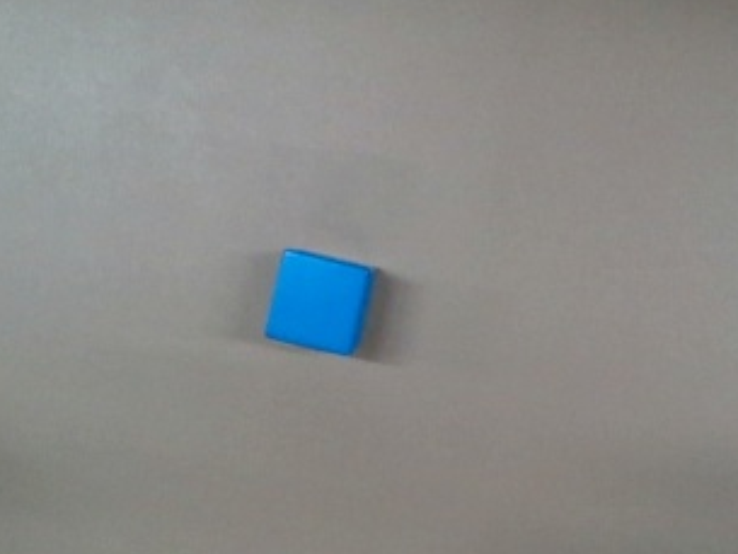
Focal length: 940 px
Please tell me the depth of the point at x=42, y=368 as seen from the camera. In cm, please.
around 58.6 cm
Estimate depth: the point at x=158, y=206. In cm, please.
around 57.5 cm
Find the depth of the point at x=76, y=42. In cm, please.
around 57.6 cm
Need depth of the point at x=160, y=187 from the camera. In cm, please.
around 57.4 cm
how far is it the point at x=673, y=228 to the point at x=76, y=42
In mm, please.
around 376 mm
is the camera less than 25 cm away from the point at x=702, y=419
nope
